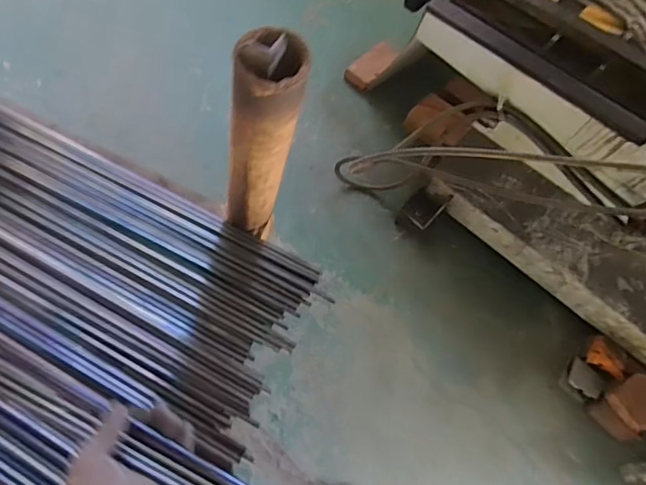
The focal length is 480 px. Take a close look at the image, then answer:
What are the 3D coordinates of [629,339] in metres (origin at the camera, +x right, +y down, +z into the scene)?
(0.799, 0.246, 1.514)

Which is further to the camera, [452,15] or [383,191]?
[383,191]

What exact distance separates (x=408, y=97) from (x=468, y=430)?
1.084 meters

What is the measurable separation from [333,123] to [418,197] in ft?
1.411

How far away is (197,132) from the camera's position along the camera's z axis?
1.812 m

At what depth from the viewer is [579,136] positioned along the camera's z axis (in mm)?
1297

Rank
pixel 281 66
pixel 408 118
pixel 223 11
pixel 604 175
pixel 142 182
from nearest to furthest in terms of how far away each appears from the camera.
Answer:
pixel 281 66, pixel 142 182, pixel 604 175, pixel 408 118, pixel 223 11

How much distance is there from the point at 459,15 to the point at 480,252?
28.51 inches

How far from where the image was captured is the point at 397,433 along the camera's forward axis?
1.462m

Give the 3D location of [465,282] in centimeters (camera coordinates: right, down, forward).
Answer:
(41.9, 11.2, 161.5)

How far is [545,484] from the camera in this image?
146.0 cm

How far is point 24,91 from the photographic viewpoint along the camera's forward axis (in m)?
1.586

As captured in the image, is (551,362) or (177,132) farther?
(177,132)

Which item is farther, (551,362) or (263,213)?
(551,362)

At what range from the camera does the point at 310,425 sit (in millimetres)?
1397

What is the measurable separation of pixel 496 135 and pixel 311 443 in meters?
0.987

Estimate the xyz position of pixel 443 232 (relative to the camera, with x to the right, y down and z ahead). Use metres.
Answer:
(0.360, -0.040, 1.615)

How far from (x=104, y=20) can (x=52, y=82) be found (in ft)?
1.586

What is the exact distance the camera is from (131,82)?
177.9 centimetres

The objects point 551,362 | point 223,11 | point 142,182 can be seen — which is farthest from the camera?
point 223,11

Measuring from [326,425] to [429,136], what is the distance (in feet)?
2.848

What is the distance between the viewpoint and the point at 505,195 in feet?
4.980

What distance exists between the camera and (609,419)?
1.495m
